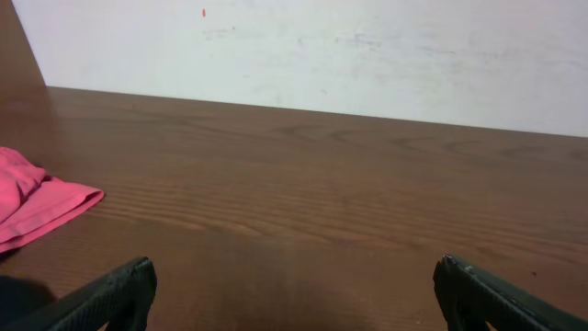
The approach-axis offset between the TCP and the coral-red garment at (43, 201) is 20 cm.
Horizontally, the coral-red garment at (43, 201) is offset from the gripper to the left.
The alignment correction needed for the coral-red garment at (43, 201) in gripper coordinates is 28 cm left and 11 cm down.
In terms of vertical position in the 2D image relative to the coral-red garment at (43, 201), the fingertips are further down.
